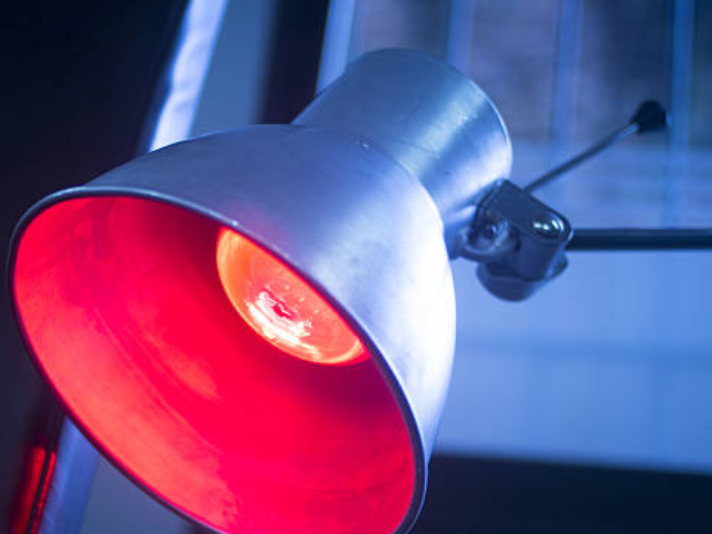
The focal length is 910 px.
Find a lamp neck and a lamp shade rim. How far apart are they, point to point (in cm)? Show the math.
Lamp neck: pixel (421, 127), depth ~ 41.2 cm
Lamp shade rim: pixel (318, 286), depth ~ 28.6 cm
Difference across the image ~ 8.9 cm
Depth difference = 41.2 - 28.6 = 12.6 cm
Total distance = sqrt(difference across the image**2 + depth difference**2) = sqrt(8.9**2 + 12.6**2) = 15.4 cm
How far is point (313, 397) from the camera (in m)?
0.429
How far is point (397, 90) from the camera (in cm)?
42.9
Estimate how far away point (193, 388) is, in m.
0.415
